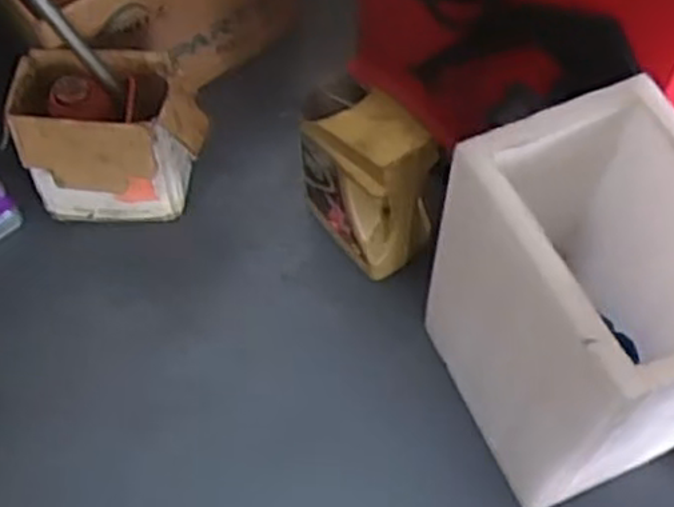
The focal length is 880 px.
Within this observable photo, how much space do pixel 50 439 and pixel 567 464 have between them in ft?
2.111

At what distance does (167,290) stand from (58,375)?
19.4 cm

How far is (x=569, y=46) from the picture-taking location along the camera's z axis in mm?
1057

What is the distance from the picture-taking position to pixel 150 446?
1136 mm

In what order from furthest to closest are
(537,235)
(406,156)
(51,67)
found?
(51,67) → (406,156) → (537,235)

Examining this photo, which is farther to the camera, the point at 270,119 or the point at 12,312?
the point at 270,119

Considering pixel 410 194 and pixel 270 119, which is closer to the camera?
pixel 410 194

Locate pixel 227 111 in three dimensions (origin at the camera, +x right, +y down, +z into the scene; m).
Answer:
(-0.173, -0.224, 1.392)

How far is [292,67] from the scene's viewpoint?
4.774ft

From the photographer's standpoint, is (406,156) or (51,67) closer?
(406,156)

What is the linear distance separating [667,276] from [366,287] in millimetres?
450

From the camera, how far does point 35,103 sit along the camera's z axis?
1103 millimetres

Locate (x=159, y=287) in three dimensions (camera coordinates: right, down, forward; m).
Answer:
(-0.255, 0.049, 1.262)

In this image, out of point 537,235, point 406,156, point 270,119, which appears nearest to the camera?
point 537,235

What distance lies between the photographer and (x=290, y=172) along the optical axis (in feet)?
4.441

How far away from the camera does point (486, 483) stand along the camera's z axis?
110.8cm

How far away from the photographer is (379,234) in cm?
118.9

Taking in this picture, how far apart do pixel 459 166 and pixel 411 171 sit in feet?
0.646

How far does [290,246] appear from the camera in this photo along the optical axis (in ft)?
4.232

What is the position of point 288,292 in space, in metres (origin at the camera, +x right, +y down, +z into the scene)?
(-0.068, 0.056, 1.243)

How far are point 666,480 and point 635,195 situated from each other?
0.393 meters

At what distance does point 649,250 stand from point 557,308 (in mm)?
192

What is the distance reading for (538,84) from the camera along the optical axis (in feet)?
3.506
